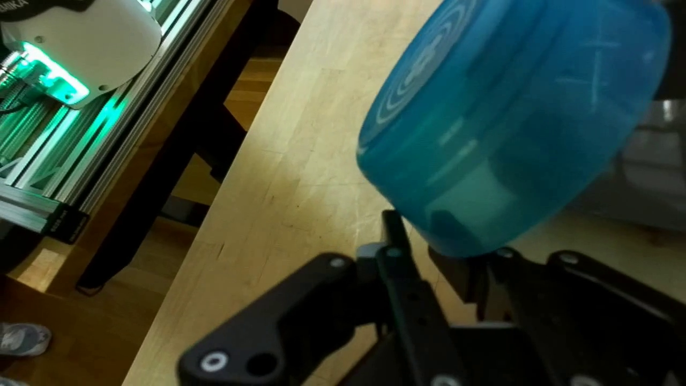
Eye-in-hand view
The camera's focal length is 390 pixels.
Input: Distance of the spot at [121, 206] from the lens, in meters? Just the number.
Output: 0.482
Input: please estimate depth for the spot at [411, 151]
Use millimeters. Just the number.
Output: 110
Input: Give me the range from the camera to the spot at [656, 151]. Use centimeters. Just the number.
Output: 21.4
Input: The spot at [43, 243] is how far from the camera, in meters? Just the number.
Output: 0.454
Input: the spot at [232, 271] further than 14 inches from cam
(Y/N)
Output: N
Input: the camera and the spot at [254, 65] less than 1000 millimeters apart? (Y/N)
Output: N
